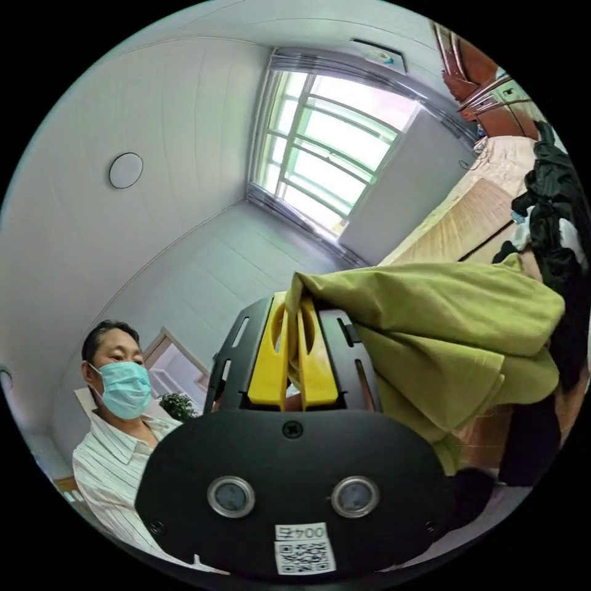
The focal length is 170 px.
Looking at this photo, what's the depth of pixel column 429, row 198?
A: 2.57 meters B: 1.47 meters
B: 1.47 meters

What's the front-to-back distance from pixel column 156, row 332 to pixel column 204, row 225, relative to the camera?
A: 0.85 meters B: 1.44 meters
A: 0.85 meters

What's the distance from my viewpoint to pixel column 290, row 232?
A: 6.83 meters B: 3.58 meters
B: 3.58 meters

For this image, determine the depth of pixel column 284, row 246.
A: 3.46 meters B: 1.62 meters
A: 3.46 meters

